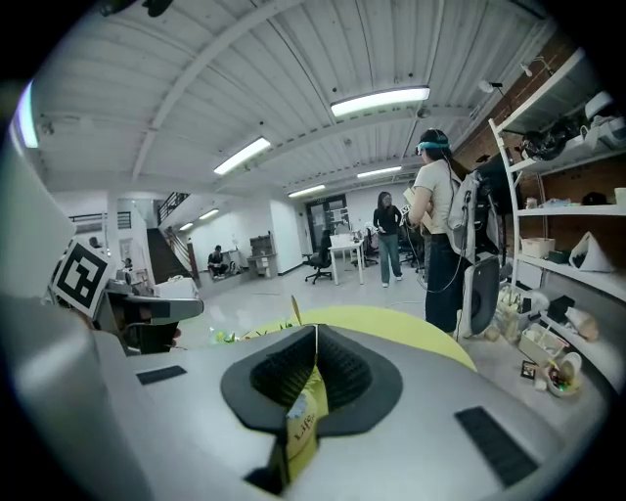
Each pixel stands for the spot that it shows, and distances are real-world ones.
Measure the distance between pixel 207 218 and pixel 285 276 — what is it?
421.9 centimetres

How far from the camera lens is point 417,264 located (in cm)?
323.5

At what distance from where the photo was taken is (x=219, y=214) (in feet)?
16.971

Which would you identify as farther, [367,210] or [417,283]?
[367,210]

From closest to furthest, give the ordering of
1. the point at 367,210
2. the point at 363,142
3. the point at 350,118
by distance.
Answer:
1. the point at 350,118
2. the point at 363,142
3. the point at 367,210

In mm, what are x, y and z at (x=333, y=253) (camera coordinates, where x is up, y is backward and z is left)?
(-12, -2925, -344)

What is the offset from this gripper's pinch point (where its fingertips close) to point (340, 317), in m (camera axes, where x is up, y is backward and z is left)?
(-0.194, -0.436, -0.104)

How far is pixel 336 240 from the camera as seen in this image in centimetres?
288.2

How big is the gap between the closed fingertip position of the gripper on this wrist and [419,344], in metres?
0.394

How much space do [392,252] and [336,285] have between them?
1.300 meters

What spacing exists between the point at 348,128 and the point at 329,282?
316.2 cm

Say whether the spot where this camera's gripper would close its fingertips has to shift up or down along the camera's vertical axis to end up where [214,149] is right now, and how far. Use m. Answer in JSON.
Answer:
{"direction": "up", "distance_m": 2.113}

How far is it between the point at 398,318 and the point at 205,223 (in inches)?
280.39

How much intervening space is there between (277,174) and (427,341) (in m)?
4.805

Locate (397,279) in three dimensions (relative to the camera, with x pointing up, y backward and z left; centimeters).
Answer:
(-51.2, -269.1, -161.1)

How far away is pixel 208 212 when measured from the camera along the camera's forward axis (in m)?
4.997

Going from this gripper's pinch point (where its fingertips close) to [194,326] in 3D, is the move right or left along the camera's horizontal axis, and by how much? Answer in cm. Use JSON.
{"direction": "left", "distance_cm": 217.0}

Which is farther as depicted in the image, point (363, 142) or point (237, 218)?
point (237, 218)

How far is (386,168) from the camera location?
3.701 m

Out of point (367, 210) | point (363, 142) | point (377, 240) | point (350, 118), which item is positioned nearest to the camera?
point (350, 118)

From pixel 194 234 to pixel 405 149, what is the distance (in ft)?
27.825

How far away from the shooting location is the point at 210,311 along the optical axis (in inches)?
103.85

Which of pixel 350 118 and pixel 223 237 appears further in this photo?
pixel 223 237

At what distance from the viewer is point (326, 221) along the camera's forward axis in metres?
5.590

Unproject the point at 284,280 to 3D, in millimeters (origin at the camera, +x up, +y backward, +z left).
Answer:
(-776, -4176, 906)

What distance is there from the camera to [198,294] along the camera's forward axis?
8.543 ft

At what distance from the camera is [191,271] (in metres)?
4.824
